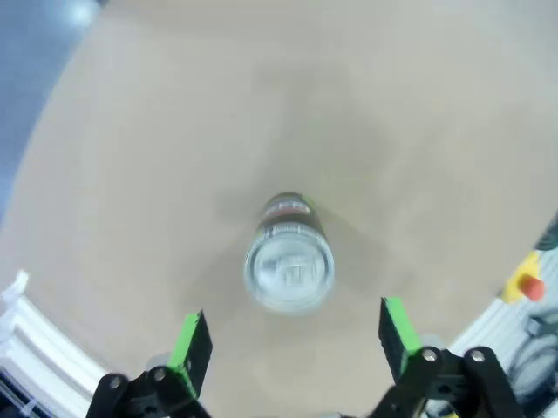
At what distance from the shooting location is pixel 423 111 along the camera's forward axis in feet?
0.933

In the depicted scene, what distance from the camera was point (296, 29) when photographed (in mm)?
267

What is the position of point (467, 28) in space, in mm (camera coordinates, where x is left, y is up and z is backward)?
(-202, 200, -256)

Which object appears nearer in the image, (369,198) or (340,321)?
(369,198)

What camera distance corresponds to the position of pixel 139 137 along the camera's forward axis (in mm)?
298

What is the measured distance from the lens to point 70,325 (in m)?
0.362

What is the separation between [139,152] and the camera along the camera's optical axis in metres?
0.302

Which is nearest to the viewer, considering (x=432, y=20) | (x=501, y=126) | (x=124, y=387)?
(x=124, y=387)

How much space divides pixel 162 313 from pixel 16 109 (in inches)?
13.10

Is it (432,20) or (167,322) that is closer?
(432,20)

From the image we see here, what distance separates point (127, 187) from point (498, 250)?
1.424 ft

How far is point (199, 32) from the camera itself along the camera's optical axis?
0.881 ft

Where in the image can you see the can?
(289,262)

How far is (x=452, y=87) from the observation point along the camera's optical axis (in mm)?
276

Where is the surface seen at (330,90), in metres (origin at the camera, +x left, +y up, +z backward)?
(-0.048, 0.118, -0.283)

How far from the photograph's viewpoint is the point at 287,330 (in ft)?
1.149

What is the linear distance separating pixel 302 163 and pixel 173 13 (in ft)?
0.668

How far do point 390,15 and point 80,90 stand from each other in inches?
13.24
